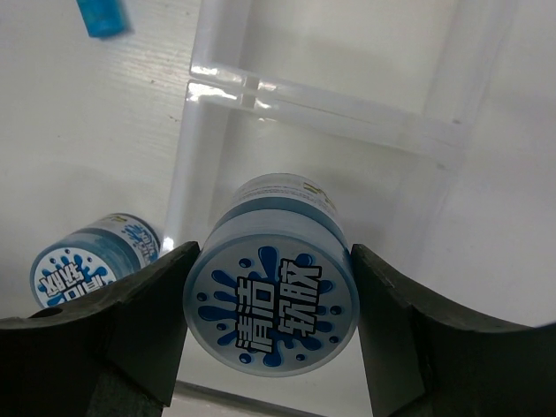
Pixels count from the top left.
1. Give the range difference of pixel x=212, y=125 relative to pixel x=87, y=381. Tell me briefly.
Roughly 13.3 cm farther from the camera.
2. Less than 20 cm from the camera: is that where pixel x=104, y=21 is?
No.
3. Distance of pixel x=243, y=229 from the lens? Tell me briefly.
About 11.3 cm.
4. Pixel x=445, y=234 is how far from the camera? Tell me briefly.
It's 28.2 cm away.
5. Measured from the camera, is pixel x=484, y=327 farther than pixel x=162, y=88?
No.
